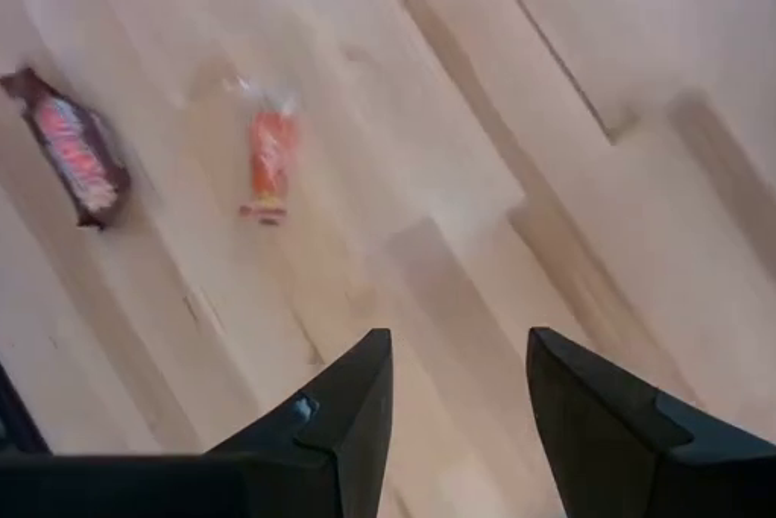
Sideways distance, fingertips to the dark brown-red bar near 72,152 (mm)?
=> left 194 mm
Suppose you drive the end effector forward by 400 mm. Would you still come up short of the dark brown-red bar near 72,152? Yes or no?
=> no
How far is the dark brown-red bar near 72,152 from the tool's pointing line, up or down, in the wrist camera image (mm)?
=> up 23 mm
